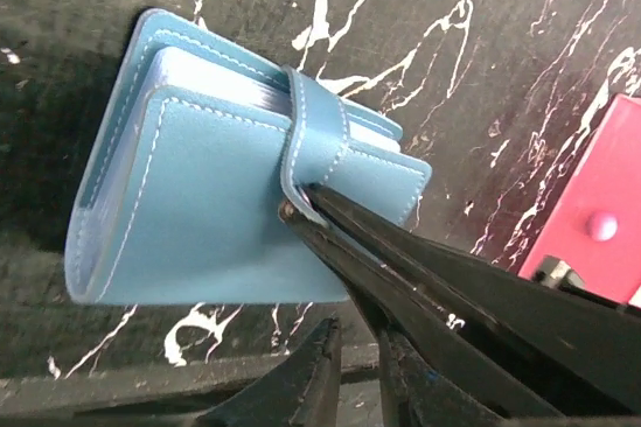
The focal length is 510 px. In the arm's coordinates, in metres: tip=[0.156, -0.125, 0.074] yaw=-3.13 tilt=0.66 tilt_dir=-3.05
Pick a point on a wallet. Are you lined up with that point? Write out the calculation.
Wallet: pixel (228, 132)
Where the gripper would land if lowered straight down: (249, 216)
Offset right in the image ≈ -0.011 m
Offset up in the image ≈ 0.054 m
Image right, in the arm's axes = (cos(yaw), sin(yaw)) = (cos(-3.13), sin(-3.13)) = (-1.000, -0.012)
Image up, in the arm's axes = (-sin(yaw), cos(yaw)) = (0.012, -1.000)
Move = offset right × image right + offset up × image up = -0.011 × (-1.000, -0.012) + 0.054 × (0.012, -1.000) = (0.012, -0.054) m
Target = tip + move = (0.156, -0.125) + (0.012, -0.054) = (0.168, -0.179) m
Length of the move = √(0.012² + (-0.054)²) = 0.055 m
Lined up (within 0.02 m)? 0.055 ≥ 0.02, so no
